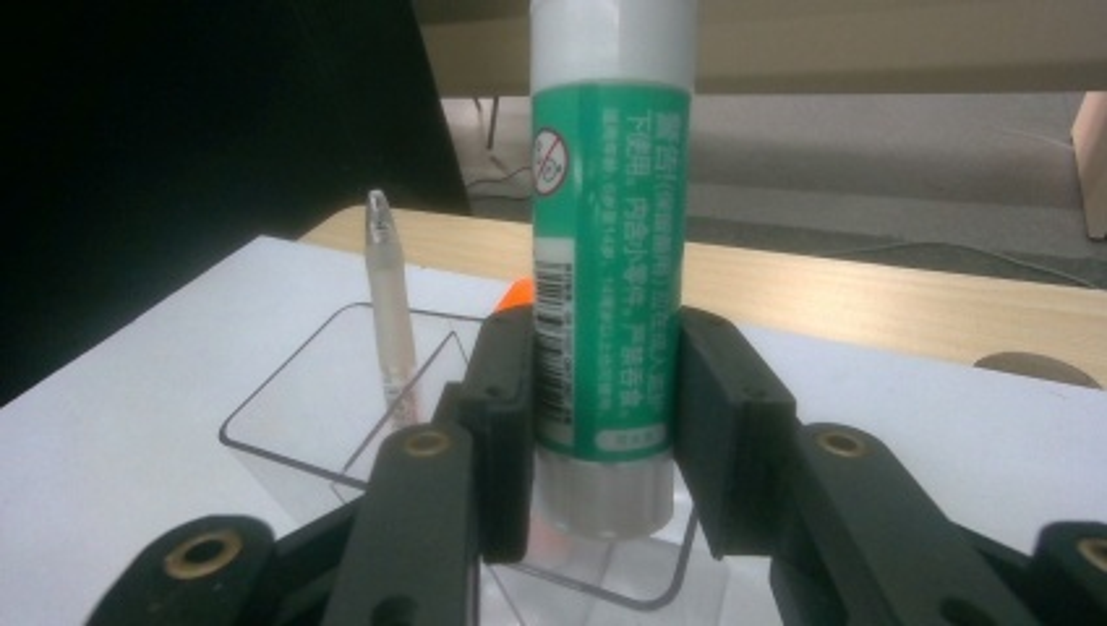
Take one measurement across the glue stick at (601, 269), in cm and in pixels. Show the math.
True size ≈ 2.0 cm
Opposite edges: (533, 269), (680, 269)
Size in pixels = 680 - 533 = 147 px
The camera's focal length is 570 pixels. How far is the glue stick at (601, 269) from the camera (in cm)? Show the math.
Distance = focal length * true size / size in pixels = 570 * 2.0 / 147 = 7.8 cm
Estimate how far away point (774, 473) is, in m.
0.067
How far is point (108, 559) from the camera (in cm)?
25.6
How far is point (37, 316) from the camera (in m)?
0.773
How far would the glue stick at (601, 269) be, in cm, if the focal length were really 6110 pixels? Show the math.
Distance = focal length * true size / size in pixels = 6110 * 2.0 / 147 = 83.1 cm
